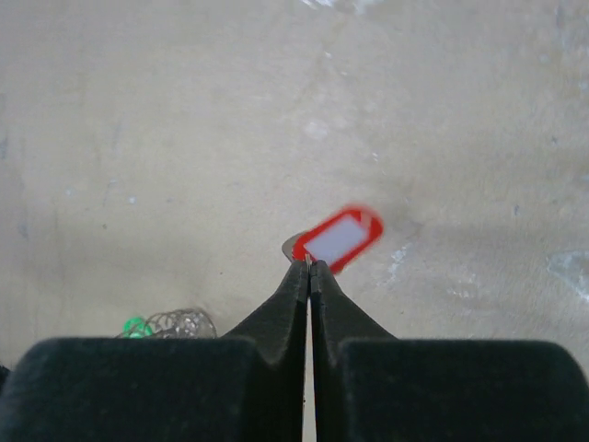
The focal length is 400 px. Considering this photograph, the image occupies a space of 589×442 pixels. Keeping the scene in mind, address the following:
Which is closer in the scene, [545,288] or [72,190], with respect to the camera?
[545,288]

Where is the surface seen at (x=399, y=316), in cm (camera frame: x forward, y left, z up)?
(20.5, -5.5, -5.0)

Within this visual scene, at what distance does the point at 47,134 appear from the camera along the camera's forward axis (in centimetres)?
31.0

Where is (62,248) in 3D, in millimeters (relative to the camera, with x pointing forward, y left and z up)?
(340, 193, -23)

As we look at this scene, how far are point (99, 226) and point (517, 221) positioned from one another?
281 millimetres

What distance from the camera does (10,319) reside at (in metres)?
0.417

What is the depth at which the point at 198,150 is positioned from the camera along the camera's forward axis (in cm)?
24.3

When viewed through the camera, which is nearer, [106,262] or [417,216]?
[417,216]

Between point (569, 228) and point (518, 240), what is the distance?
0.064 feet

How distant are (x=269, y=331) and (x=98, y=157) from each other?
0.835 feet

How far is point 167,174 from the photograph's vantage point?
260mm

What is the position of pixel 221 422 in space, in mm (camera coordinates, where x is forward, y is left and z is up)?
(30, 5, -15)

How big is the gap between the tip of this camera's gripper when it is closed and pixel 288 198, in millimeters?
78

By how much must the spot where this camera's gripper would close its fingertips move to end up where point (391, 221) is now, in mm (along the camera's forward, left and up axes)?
(46, -42, 17)

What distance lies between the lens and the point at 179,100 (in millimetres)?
241

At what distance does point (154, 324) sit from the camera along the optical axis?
0.304 metres

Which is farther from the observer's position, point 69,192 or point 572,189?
point 69,192

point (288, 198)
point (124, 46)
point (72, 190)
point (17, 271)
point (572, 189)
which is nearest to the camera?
point (572, 189)

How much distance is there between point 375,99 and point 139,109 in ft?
0.510

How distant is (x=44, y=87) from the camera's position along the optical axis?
0.977ft

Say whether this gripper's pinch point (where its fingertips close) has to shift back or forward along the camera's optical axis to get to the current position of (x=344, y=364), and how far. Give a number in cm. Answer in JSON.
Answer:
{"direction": "back", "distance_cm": 11.6}

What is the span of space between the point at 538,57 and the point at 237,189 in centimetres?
16.0

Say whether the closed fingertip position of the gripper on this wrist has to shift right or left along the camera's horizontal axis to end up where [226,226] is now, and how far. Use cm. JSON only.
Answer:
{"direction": "left", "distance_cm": 4.7}

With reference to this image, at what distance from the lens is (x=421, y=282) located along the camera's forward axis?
0.195 meters

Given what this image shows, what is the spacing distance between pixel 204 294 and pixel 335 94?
157 mm

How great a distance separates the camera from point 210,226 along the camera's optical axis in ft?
0.831

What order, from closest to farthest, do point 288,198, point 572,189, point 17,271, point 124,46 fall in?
point 572,189 → point 288,198 → point 124,46 → point 17,271
